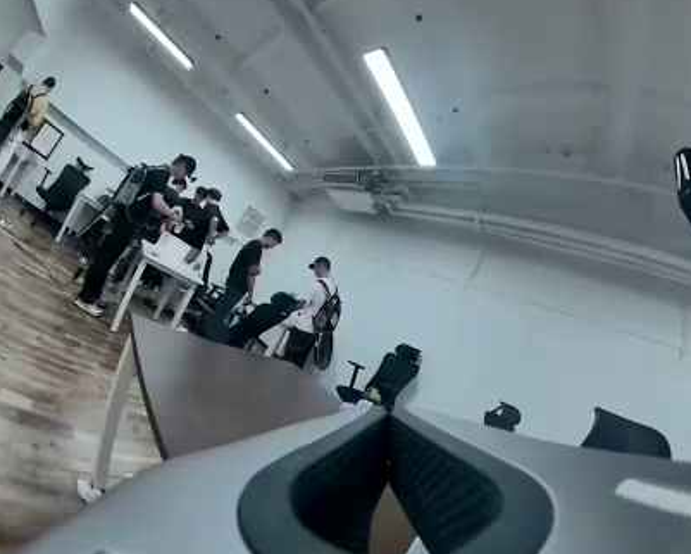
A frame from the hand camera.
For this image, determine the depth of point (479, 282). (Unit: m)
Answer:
The depth is 2.864 m.
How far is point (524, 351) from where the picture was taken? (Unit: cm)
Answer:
The camera is 223.4 cm from point (524, 351).
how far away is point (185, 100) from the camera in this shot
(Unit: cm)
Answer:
Depth: 372.7 cm.
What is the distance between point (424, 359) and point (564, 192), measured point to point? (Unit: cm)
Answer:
They're about 266.8 cm apart.
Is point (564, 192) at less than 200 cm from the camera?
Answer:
No.
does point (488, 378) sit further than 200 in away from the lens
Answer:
No.
